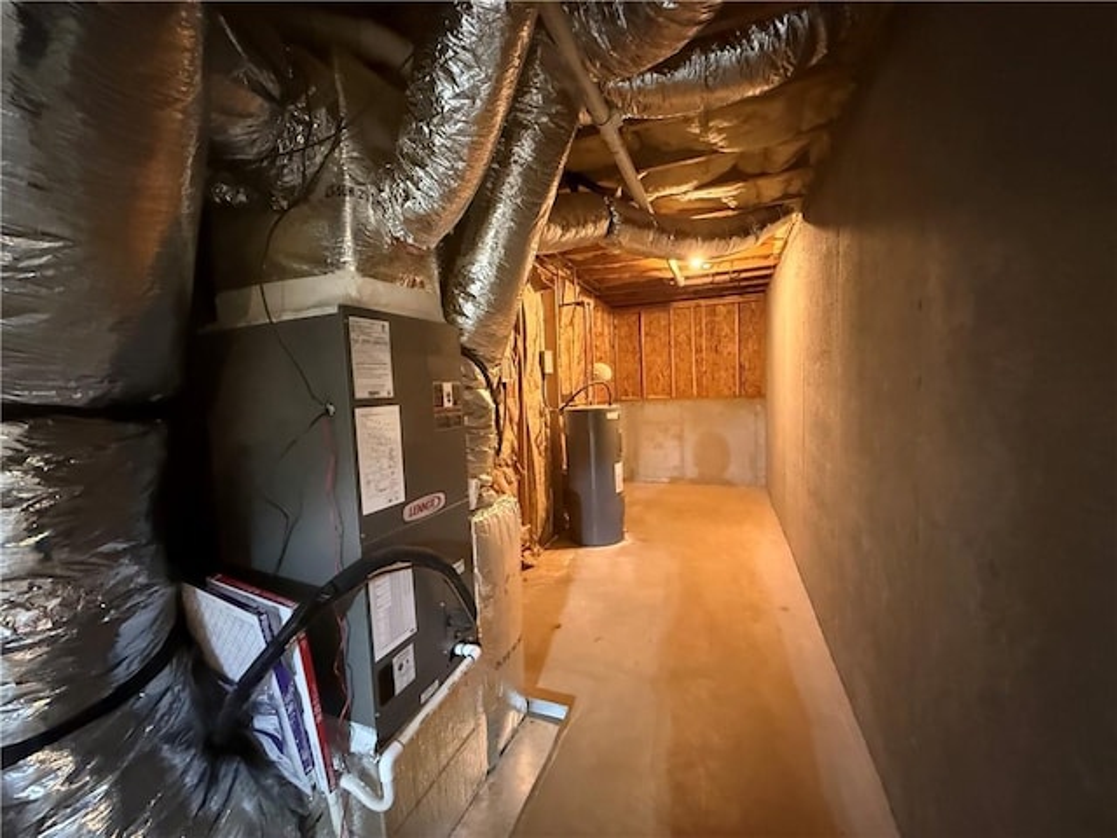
Q: What's the distance to the furnace unit at pixel <348, 491> from the camera position?
A: approximately 1.48 m
Q: Work out how long the furnace unit at pixel <348, 491> is.
A: approximately 1.12 m
